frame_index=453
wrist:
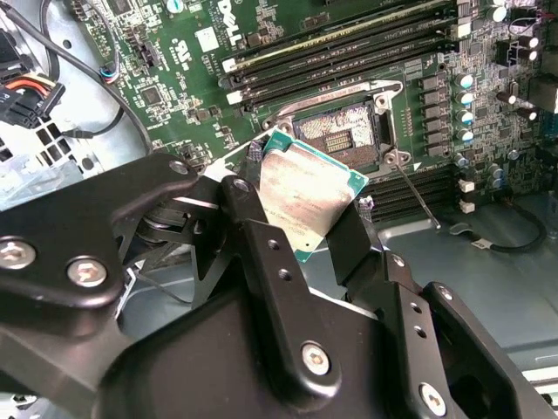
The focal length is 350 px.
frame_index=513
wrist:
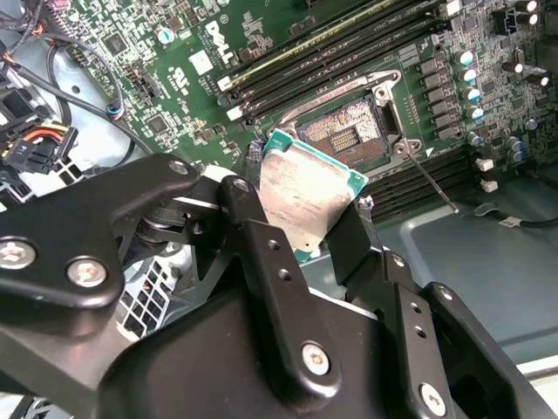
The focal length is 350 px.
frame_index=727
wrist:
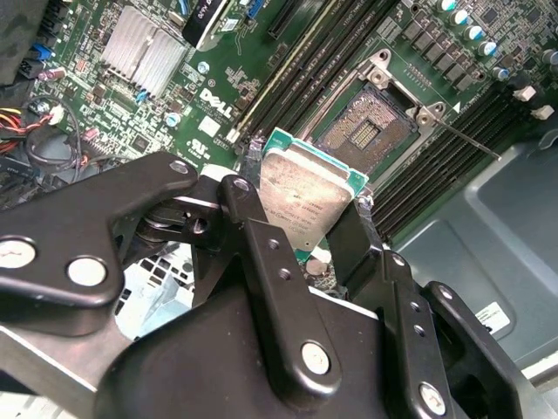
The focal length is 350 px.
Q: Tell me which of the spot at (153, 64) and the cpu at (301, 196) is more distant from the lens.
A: The spot at (153, 64)
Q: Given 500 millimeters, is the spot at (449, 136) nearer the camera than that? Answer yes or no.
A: Yes
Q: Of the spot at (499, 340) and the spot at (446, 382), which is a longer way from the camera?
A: The spot at (499, 340)
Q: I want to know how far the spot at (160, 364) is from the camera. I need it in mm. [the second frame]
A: 58 millimeters
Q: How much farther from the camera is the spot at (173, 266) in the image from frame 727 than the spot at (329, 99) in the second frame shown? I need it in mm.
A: 82 millimeters
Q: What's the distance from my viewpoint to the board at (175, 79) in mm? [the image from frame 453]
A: 241 millimeters
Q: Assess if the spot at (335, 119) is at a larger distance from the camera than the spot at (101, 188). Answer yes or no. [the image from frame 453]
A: Yes
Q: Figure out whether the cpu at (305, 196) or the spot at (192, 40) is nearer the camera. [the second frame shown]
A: The cpu at (305, 196)
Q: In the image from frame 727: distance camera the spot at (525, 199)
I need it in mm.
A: 227 millimeters
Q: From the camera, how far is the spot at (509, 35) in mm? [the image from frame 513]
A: 223 millimeters
